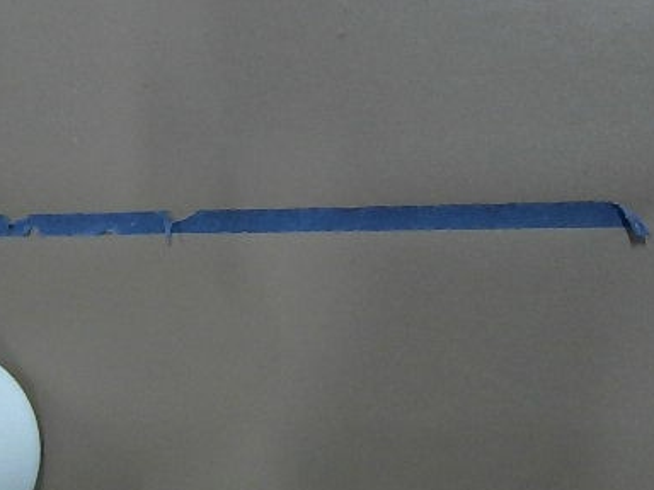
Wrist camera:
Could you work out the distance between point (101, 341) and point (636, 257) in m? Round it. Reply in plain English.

The 3D distance between point (101, 341) and point (636, 257) comes to 0.22 m.

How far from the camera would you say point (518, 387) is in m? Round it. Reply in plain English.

The camera is separated from point (518, 387) by 0.30 m.

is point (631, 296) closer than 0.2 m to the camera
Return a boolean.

False

